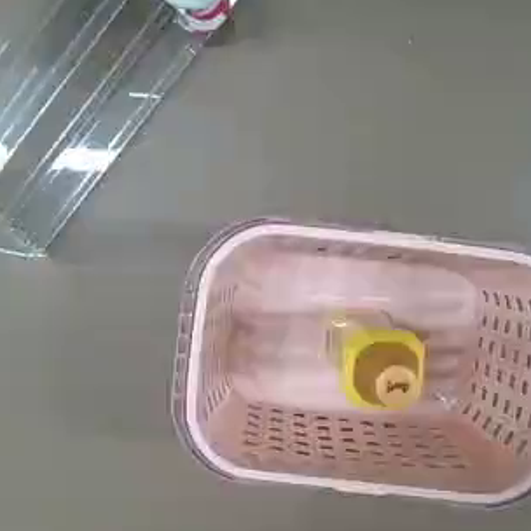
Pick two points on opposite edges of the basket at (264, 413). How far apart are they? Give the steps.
Actual size ≈ 19.7 cm
Edges: (364, 491), (395, 233)
Apparent size = √((395 - 364)² + (491 - 233)²) = 260 px
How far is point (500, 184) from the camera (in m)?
0.653
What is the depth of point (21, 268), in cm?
66.4
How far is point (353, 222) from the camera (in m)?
0.659
